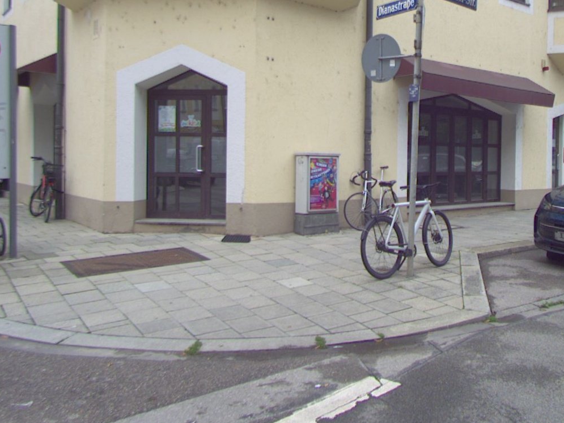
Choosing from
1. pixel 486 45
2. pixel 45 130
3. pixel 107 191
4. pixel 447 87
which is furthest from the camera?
pixel 45 130

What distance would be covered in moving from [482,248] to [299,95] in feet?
12.7

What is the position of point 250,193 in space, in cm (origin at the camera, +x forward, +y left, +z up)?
(923, 50, 30)

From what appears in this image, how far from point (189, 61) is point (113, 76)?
4.26ft

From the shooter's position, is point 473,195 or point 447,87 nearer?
point 447,87

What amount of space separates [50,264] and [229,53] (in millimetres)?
4056

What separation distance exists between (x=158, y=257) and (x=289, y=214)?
8.41 ft

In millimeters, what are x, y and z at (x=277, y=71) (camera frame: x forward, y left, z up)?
(9239, 71, 2233)

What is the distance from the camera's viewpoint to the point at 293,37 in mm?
9377

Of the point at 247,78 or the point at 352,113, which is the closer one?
the point at 247,78

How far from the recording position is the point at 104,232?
9654 millimetres

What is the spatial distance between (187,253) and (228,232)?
1483mm

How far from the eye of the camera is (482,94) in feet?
36.6

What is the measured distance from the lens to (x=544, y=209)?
7.63 m

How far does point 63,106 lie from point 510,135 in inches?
404

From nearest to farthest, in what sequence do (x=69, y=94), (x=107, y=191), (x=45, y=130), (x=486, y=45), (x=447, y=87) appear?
(x=107, y=191)
(x=447, y=87)
(x=69, y=94)
(x=486, y=45)
(x=45, y=130)

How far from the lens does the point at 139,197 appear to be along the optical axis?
32.1 ft

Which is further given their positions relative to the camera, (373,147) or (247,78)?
(373,147)

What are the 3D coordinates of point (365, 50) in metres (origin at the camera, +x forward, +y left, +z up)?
(7.07, -1.08, 2.01)

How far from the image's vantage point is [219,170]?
384 inches

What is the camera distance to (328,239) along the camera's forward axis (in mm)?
9077

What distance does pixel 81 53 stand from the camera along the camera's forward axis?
10593 mm

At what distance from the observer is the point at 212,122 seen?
31.6 ft
